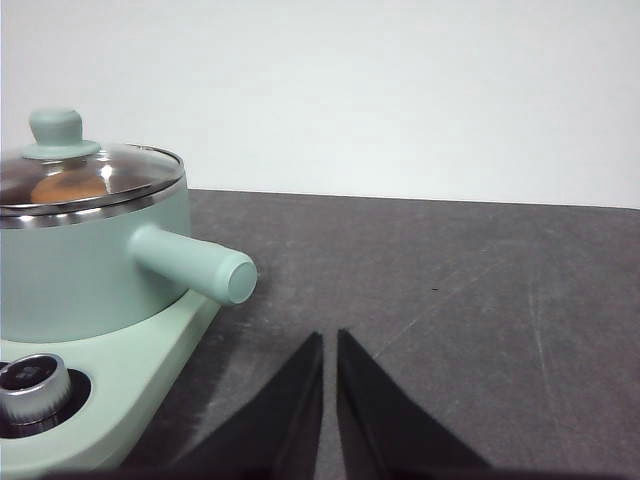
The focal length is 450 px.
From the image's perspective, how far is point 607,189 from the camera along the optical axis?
2.284 feet

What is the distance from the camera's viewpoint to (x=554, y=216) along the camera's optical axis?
66.3cm

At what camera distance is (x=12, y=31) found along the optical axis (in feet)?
2.23

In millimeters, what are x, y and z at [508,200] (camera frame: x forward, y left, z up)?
(716, -286, 60)

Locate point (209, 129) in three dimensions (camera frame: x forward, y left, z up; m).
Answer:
(0.714, 0.187, 0.172)

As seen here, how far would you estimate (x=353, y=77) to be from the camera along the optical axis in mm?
665

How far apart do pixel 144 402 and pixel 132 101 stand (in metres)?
0.58

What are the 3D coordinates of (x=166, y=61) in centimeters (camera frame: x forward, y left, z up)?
(67.8, 24.2, 26.5)

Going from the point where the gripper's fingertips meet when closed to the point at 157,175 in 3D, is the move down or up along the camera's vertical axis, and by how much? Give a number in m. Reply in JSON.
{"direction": "up", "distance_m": 0.072}

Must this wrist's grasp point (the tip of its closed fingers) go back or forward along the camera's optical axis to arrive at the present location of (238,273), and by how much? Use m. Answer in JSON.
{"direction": "forward", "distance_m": 0.129}

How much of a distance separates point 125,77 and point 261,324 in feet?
1.65

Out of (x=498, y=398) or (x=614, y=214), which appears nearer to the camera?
(x=498, y=398)

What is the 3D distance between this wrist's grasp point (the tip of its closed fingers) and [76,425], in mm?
177

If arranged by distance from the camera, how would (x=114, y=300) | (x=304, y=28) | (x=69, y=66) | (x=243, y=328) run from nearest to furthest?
(x=114, y=300)
(x=243, y=328)
(x=304, y=28)
(x=69, y=66)

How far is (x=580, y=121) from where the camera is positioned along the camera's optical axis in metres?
0.66

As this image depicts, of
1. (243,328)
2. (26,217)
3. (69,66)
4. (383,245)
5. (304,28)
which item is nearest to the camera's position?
(26,217)

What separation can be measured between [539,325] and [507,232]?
22.2 cm

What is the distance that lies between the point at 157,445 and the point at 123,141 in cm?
58.0

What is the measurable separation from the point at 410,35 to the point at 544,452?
0.55 m

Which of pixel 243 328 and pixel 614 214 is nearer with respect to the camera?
pixel 243 328

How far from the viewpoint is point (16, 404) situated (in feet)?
0.73

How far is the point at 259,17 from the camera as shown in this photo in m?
0.64

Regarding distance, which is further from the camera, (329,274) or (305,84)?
(305,84)

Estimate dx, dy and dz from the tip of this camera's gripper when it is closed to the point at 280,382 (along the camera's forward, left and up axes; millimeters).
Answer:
(-31, 11, 0)

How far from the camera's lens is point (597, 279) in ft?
1.61

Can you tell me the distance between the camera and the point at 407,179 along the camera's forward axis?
71.8 centimetres

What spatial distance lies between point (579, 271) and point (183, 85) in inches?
23.57
